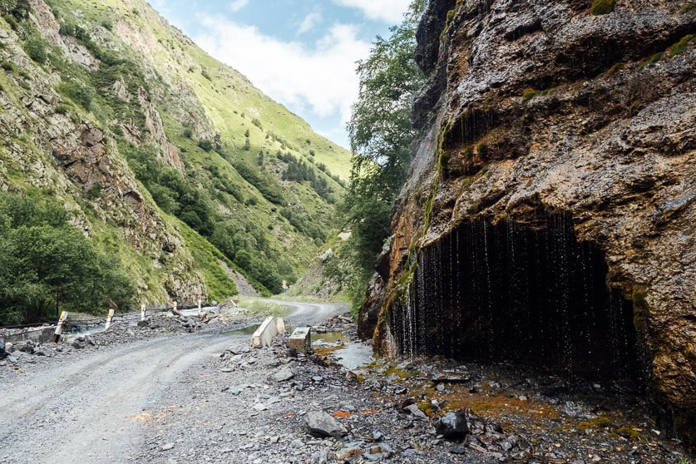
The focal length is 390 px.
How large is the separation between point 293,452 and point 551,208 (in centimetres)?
698

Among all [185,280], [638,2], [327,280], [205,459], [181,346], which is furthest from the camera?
[327,280]

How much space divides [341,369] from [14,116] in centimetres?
3883

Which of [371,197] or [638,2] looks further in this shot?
[371,197]

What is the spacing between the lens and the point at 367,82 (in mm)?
25693

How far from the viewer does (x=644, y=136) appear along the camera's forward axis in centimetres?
752

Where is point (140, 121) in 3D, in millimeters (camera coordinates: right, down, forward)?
(-40291, -21436, 74474)

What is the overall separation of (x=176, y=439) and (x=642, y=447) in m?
7.65

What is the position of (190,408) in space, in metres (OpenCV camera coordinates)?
(-3.46, 3.87, 8.45)

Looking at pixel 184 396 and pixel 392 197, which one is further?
pixel 392 197

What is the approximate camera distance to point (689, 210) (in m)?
6.24

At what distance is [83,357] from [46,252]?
8.52 m

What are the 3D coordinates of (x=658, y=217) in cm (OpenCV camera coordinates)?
(532, -25, 668)

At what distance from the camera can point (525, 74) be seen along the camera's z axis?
10.6 m

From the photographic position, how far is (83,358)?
1450cm

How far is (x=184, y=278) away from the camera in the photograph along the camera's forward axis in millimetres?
46322

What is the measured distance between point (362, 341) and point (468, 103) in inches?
496

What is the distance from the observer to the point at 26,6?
5457 centimetres

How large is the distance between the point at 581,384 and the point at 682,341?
3953 mm

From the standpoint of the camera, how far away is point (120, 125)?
6762 centimetres

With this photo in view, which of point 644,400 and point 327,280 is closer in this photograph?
point 644,400

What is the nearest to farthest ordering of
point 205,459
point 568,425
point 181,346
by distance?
point 205,459, point 568,425, point 181,346

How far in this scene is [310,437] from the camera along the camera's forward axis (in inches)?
258
